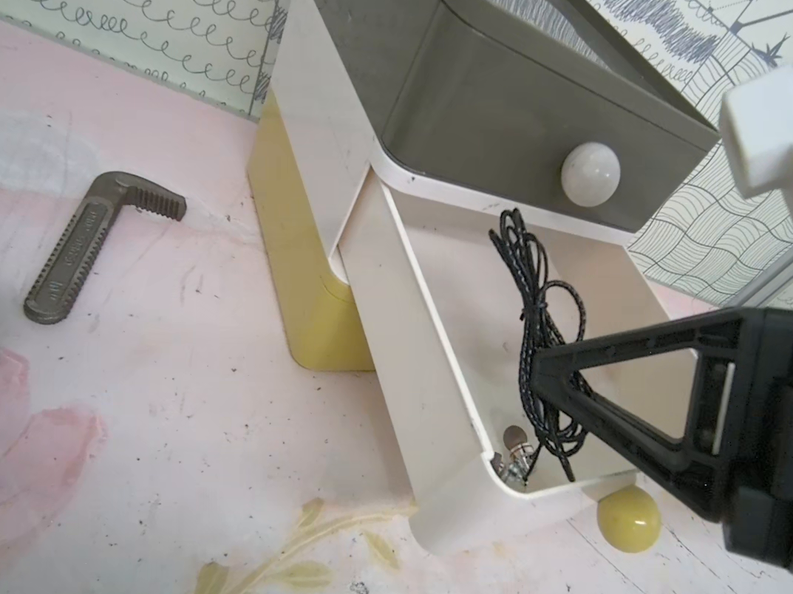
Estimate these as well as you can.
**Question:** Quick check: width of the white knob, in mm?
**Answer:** Approx. 28 mm.

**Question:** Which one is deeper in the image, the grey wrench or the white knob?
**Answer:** The grey wrench.

